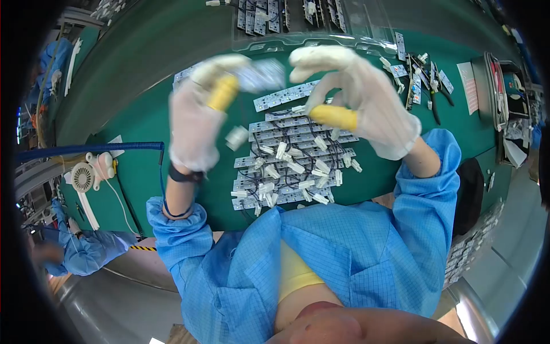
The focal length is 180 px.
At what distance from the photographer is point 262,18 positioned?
23.4cm

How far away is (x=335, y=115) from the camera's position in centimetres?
14.8

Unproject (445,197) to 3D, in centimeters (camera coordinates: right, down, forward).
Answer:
(29.3, 5.6, 21.4)

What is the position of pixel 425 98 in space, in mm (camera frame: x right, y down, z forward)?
(310, -150, 272)

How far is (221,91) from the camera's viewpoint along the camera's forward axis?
0.501ft

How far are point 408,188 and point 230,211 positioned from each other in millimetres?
378

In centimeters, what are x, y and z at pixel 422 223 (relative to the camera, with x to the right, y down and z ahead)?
(21.9, 8.9, 20.5)

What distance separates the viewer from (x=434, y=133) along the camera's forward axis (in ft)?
0.871

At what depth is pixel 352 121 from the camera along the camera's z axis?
0.146 metres

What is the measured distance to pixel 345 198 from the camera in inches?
13.37

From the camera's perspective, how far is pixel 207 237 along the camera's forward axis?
287 millimetres

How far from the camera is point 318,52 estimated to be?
0.123m

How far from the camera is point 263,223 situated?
251mm
